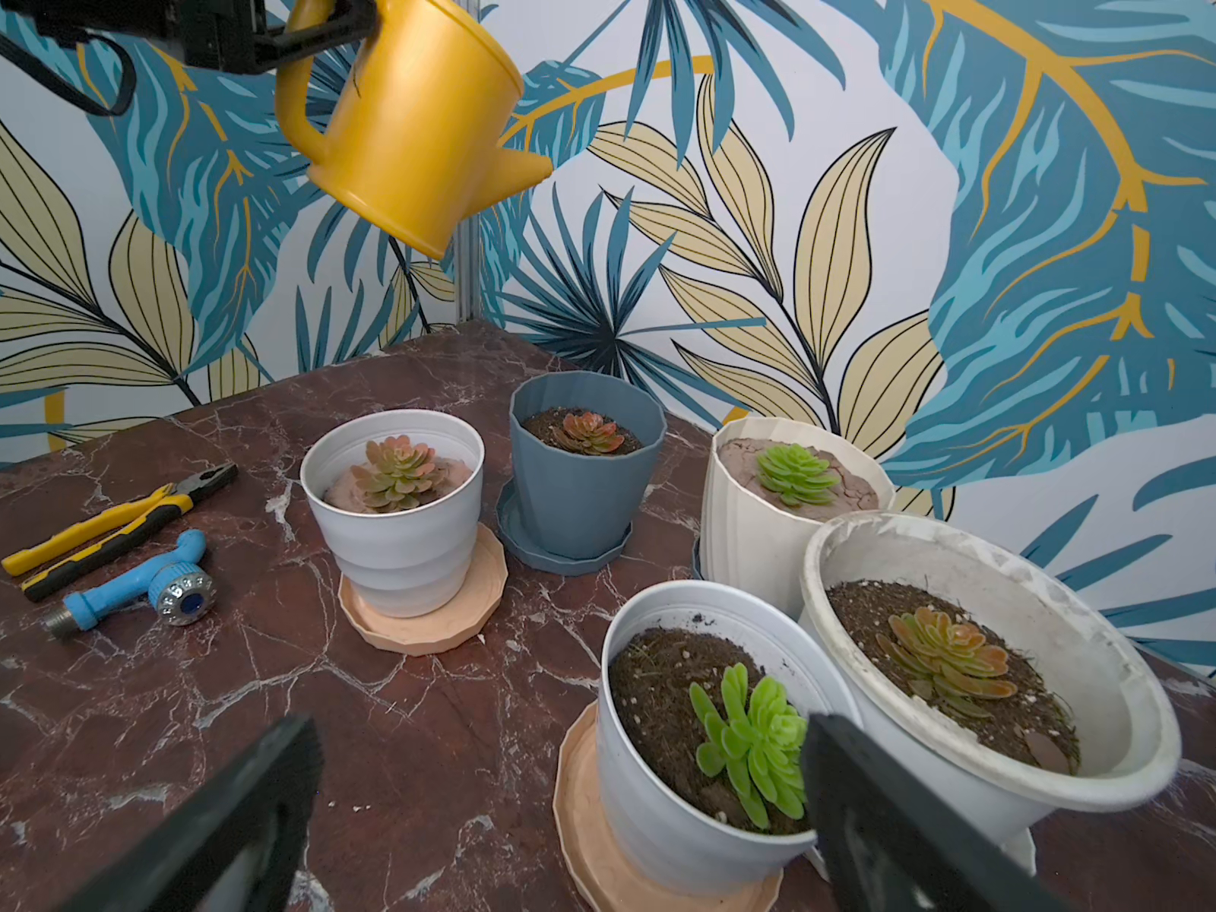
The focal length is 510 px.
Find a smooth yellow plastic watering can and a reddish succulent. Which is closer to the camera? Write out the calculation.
Smooth yellow plastic watering can: at (406, 156), depth ≈ 26.3 cm
Reddish succulent: at (589, 435), depth ≈ 44.8 cm
Comparison: 26.3 < 44.8
Closer: smooth yellow plastic watering can
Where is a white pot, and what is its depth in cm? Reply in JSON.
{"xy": [406, 552], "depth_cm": 34.6}
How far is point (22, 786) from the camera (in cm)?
30.0
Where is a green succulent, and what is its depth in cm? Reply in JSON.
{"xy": [751, 748], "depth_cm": 24.1}
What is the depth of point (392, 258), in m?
0.81
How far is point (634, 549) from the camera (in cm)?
49.4
